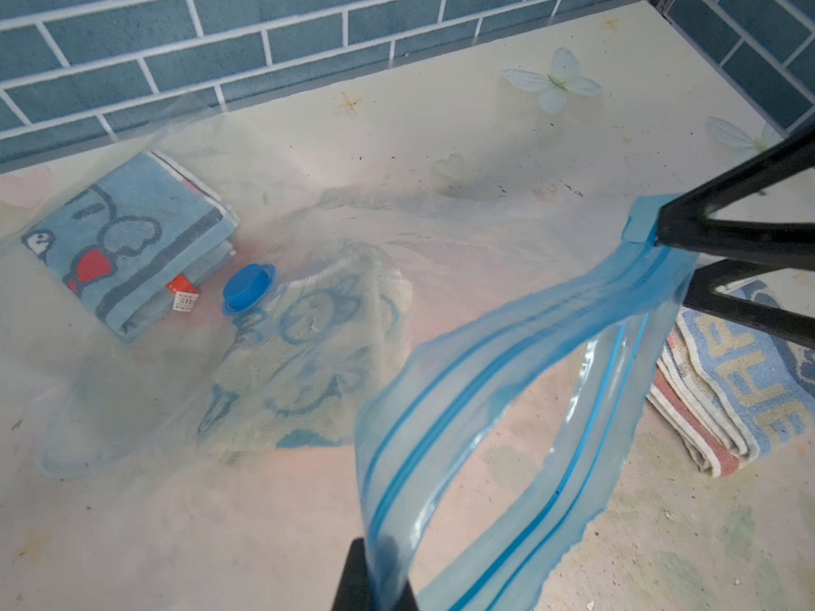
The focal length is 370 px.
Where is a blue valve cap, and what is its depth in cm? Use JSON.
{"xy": [247, 287], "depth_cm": 31.9}
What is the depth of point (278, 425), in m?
0.29
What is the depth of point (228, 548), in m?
0.26
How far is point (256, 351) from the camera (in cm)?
31.2
